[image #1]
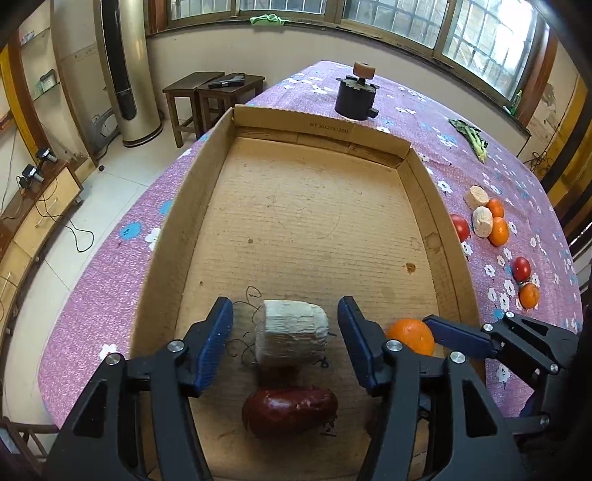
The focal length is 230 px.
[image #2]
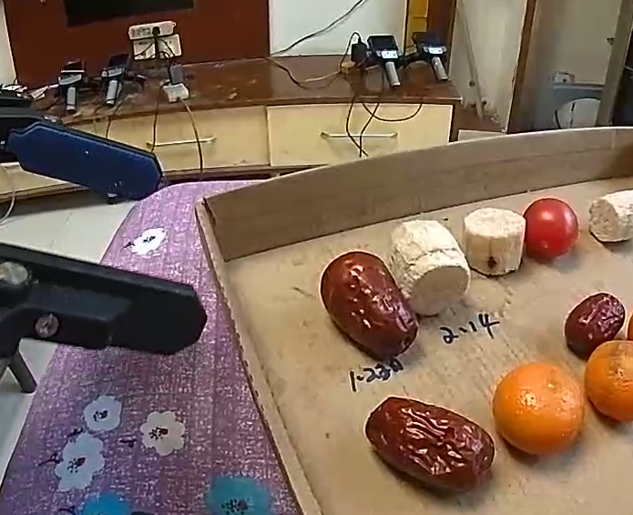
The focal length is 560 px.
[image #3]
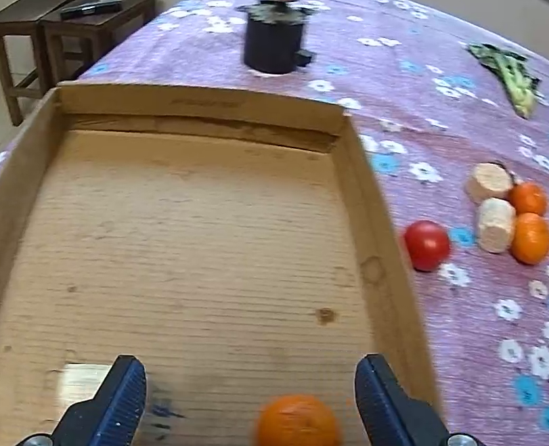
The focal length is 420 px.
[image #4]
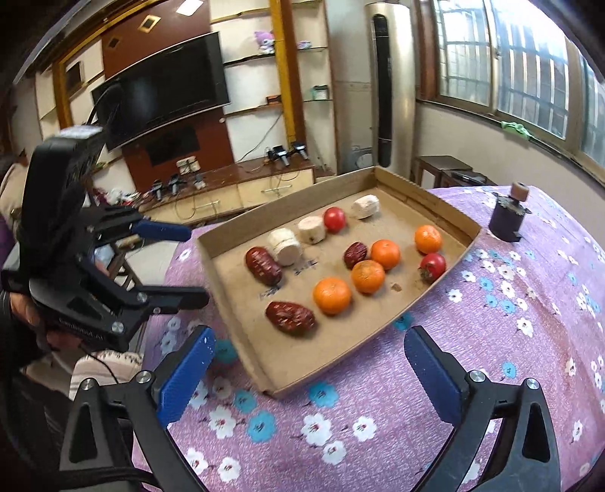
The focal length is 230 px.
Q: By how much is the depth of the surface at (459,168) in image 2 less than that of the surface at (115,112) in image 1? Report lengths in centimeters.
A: 86.3 cm
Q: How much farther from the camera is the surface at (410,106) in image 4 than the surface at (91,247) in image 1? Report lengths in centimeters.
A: 46.8 cm
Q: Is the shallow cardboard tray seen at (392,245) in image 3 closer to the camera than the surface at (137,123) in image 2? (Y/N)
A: Y
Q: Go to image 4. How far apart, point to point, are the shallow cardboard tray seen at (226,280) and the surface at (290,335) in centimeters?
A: 10.4 cm
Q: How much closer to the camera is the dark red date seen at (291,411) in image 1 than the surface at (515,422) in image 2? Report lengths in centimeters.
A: 9.5 cm
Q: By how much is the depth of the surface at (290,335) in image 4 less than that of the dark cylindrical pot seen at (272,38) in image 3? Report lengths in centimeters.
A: 15.5 cm
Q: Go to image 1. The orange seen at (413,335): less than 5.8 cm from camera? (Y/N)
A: N
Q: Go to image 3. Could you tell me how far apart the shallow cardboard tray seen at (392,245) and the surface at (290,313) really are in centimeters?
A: 6.4 cm
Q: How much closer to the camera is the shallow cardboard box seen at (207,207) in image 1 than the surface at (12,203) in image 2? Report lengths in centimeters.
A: 176.4 cm
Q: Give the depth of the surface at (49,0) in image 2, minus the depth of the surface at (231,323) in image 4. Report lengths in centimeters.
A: 165.3 cm
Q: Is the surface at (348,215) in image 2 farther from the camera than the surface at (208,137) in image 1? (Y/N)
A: Y
